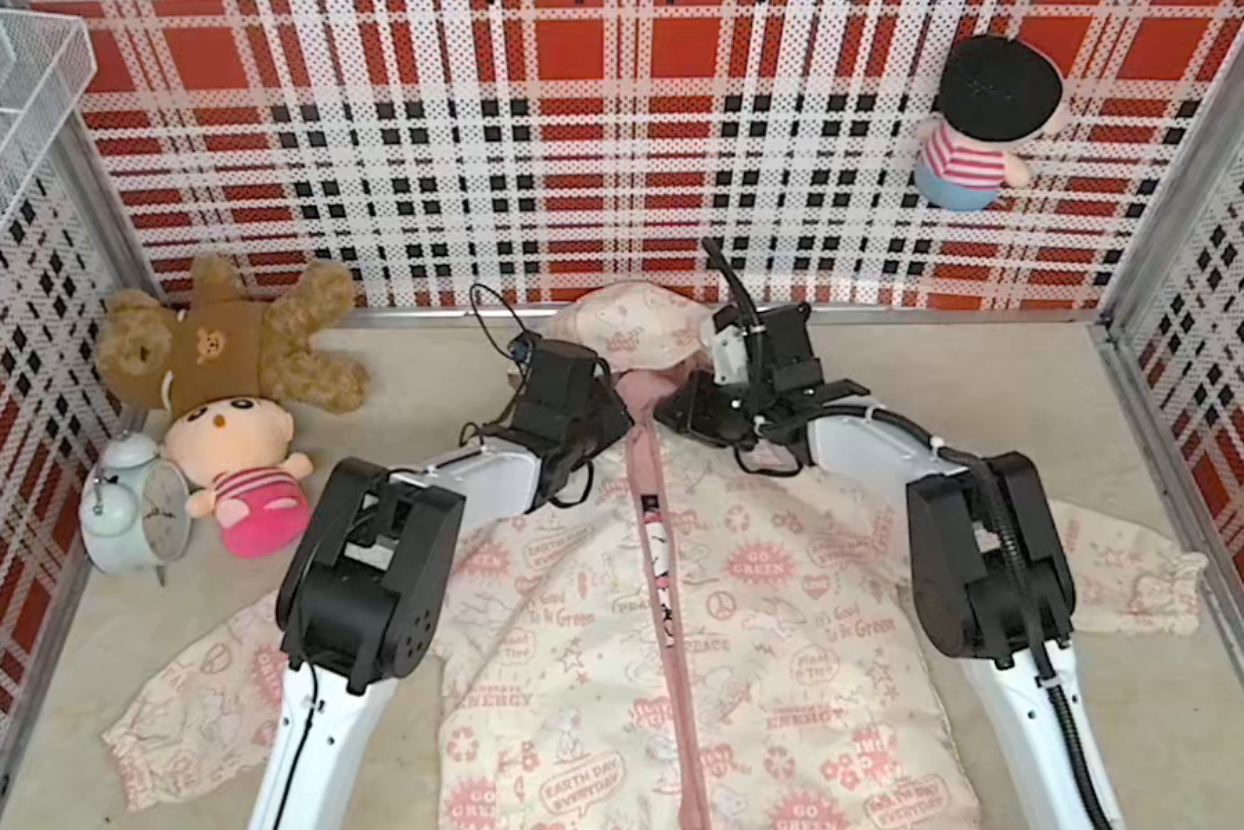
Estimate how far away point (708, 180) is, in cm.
115.5
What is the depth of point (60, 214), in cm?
107.6
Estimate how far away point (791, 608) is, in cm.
97.5
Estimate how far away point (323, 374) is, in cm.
107.5
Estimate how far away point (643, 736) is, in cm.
89.9
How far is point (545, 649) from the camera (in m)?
0.952
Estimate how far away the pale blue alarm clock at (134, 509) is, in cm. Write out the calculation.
Physical size ≈ 11.4 cm
Endpoints: (76, 509), (193, 509)
Size in pixels = 193 − 76 = 117 px
Focal length ≈ 1020 px
Distance = focal length × physical size ÷ size in pixels = 1020 × 11.4 ÷ 117 = 99.4 cm
